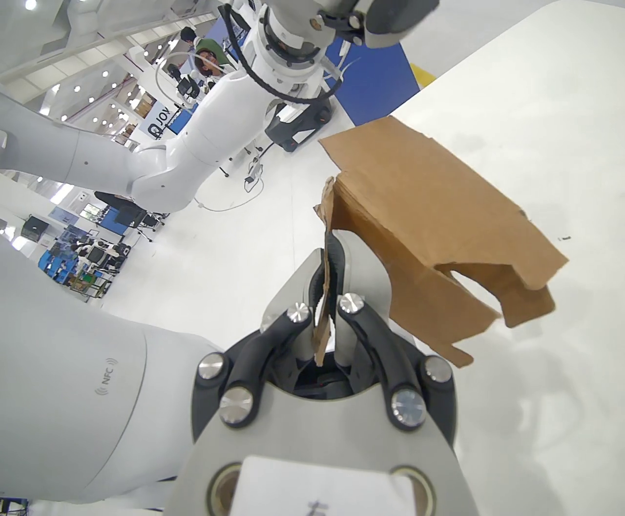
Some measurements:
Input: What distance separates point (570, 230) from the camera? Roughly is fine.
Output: Around 26cm
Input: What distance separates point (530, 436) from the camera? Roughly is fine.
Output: Around 20cm
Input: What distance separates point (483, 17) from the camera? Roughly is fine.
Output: Around 171cm
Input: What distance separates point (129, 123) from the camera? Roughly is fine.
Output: Around 438cm
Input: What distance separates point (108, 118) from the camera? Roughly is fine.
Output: Around 428cm
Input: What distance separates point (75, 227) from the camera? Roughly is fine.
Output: Around 357cm
